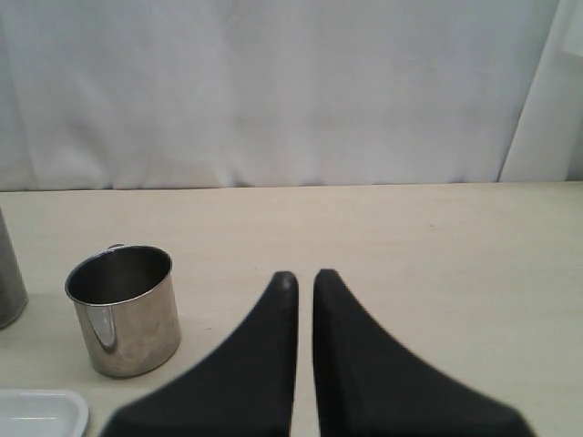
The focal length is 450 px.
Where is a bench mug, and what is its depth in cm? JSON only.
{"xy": [124, 309], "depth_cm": 34.3}
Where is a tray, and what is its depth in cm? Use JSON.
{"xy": [41, 413], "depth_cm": 34.4}
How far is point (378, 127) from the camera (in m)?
0.69
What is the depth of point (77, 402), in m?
0.34
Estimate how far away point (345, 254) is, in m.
0.55
